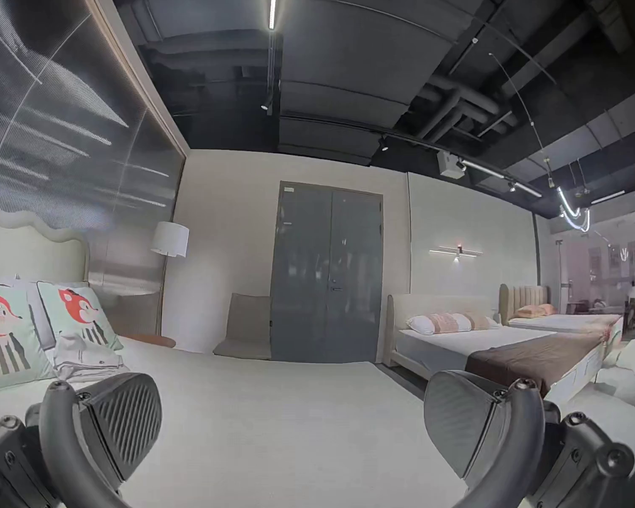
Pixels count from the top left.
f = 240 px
[request] How far is pixel 252,198 from where the picture was taken?
Options: 21.7 ft | 14.5 ft | 9.7 ft | 6.5 ft
[reply] 9.7 ft
[request] Which has more distance from the camera: pixel 351,351 or pixel 466,202?
Options: pixel 466,202 | pixel 351,351
[reply] pixel 466,202
[request] From where the camera stands, is pixel 403,177 or pixel 486,325 closer?
Options: pixel 403,177 | pixel 486,325
[reply] pixel 486,325
[request] Which is the closer of the two, pixel 146,167 or pixel 340,292?
Options: pixel 146,167 | pixel 340,292
[reply] pixel 146,167
[request] I'm wondering how far pixel 403,177 is from pixel 340,292.
Options: 4.0 ft | 6.5 ft
[reply] 6.5 ft
